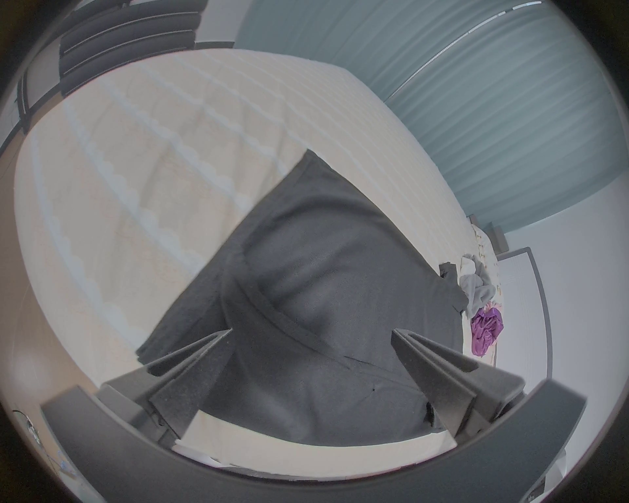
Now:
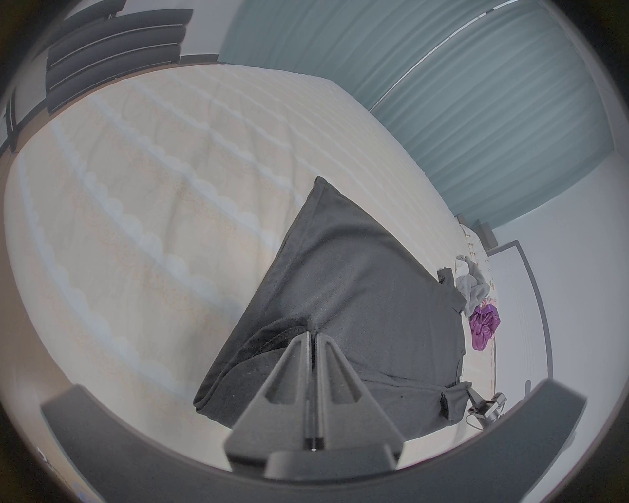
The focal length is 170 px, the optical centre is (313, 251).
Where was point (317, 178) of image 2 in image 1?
[307, 151]
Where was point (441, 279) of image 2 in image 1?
[442, 273]
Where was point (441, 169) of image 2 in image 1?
[455, 167]
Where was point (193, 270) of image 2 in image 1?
[162, 223]
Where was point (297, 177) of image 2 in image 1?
[284, 149]
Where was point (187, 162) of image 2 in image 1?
[176, 131]
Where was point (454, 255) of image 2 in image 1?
[461, 253]
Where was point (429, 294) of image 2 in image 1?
[426, 286]
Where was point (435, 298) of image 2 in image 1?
[433, 292]
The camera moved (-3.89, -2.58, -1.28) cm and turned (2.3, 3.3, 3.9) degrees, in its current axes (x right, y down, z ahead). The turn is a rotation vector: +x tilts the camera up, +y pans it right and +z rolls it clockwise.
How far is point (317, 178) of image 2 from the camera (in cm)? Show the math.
Match in image 1: (307, 151)
Lens distortion: too large to triangulate
Depth by eye ≈ 25.0 cm
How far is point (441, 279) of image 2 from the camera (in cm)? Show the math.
Match in image 1: (442, 273)
Lens distortion: too large to triangulate
Depth by eye ≈ 40.3 cm
